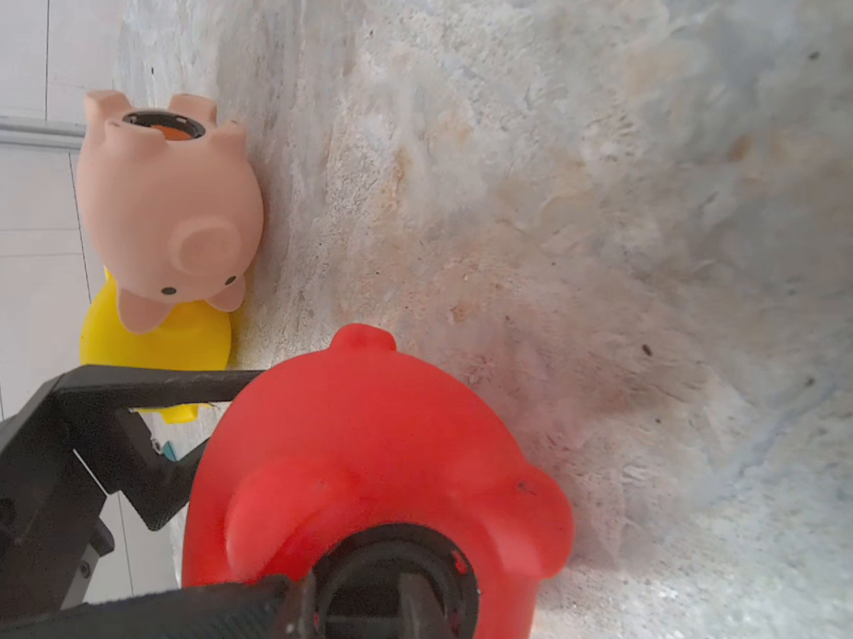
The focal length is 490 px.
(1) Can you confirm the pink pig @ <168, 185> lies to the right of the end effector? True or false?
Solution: false
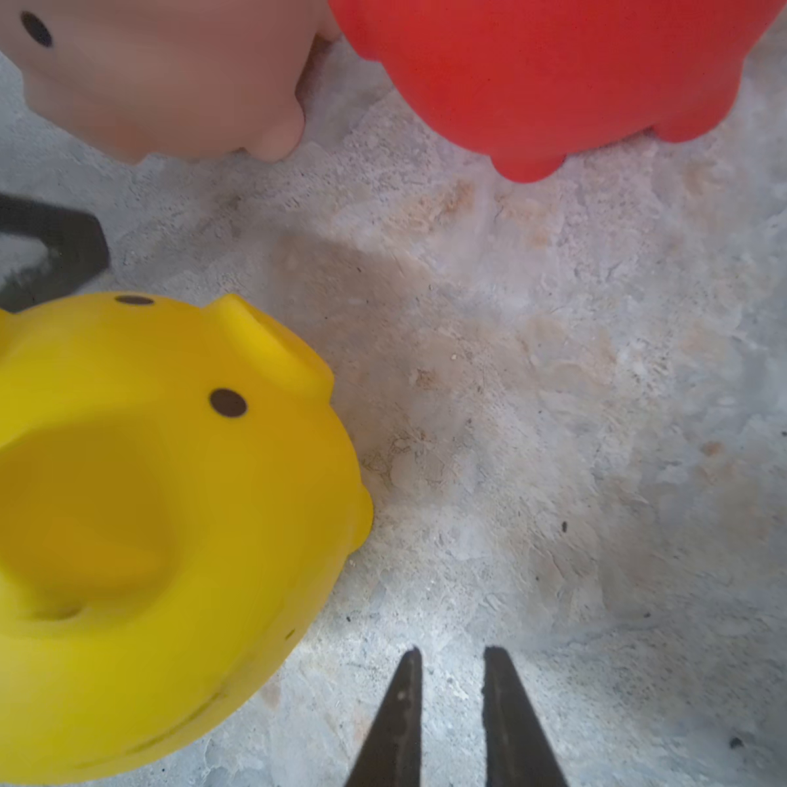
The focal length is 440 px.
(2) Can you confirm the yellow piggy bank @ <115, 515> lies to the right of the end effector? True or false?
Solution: false
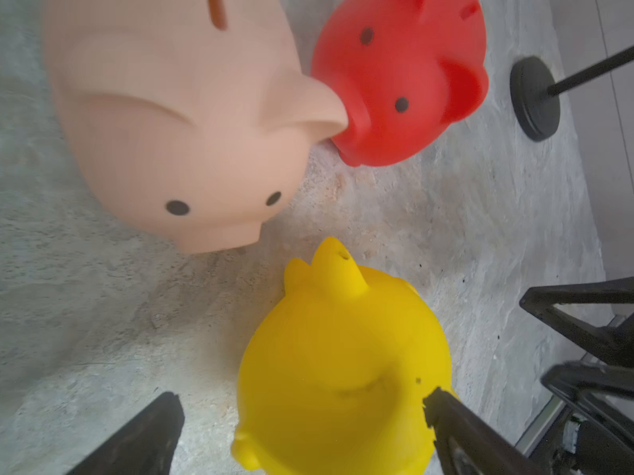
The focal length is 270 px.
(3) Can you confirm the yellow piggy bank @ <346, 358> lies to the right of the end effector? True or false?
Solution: true
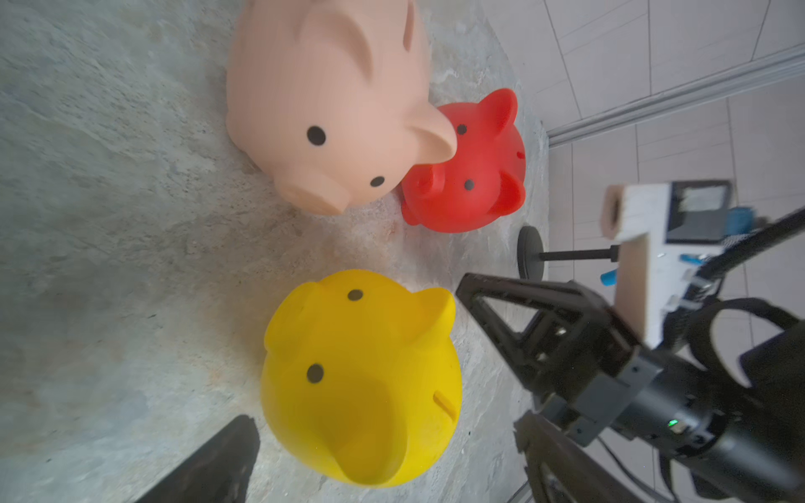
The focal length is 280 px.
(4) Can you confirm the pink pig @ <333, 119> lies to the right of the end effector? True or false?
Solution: false
